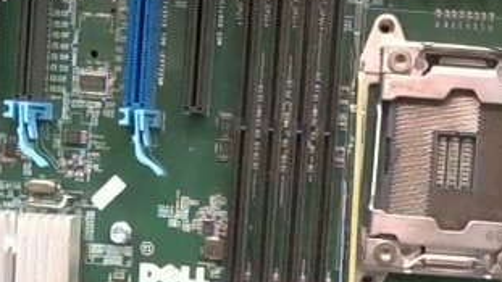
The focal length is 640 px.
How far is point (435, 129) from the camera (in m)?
0.232
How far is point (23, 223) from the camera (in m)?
0.229
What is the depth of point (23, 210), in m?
0.237
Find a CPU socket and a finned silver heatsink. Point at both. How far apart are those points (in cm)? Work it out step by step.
CPU socket: at (460, 136), depth ≈ 23.2 cm
Finned silver heatsink: at (12, 260), depth ≈ 23.0 cm
Offset in the image plane ≈ 16.9 cm
Depth offset = 23.2 - 23.0 = 0.2 cm
Straight-line distance = √(offset in the image plane² + depth offset²) = √(16.9² + 0.2²) = 16.9 cm
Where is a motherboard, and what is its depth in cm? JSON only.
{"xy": [267, 124], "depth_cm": 23.3}
